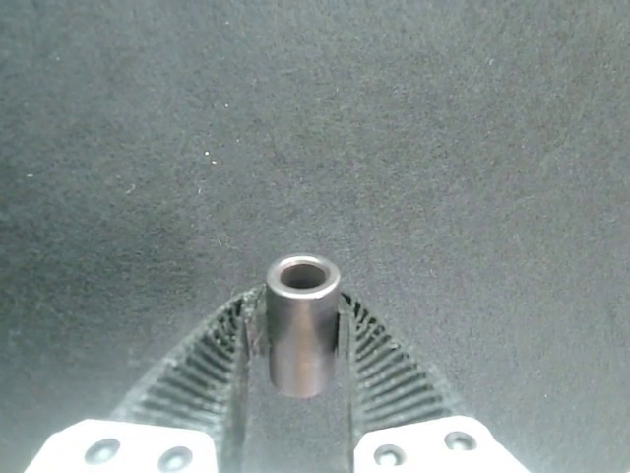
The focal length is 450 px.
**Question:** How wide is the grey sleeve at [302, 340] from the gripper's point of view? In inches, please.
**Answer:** 0.7 in

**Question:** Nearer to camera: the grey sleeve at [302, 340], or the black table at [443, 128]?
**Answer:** The grey sleeve

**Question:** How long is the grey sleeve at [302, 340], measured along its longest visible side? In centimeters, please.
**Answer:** 4.0 cm

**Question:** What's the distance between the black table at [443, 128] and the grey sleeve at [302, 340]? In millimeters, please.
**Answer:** 137 mm

